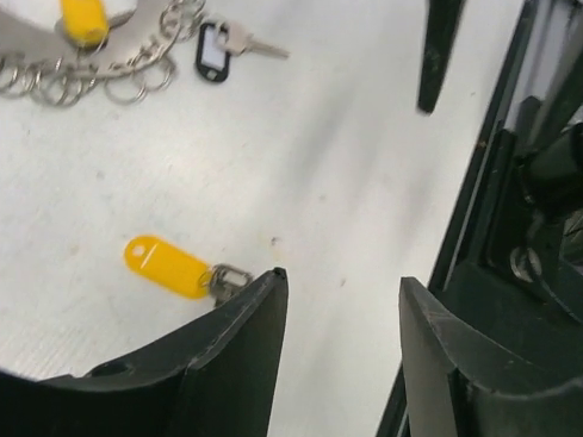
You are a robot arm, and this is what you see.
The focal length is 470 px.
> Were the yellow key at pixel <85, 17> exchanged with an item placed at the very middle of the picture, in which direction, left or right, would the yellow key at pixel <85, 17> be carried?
right
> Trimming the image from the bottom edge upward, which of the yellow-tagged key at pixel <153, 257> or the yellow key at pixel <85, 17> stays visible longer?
the yellow key
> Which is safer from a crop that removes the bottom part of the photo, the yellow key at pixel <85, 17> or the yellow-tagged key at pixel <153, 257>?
the yellow key
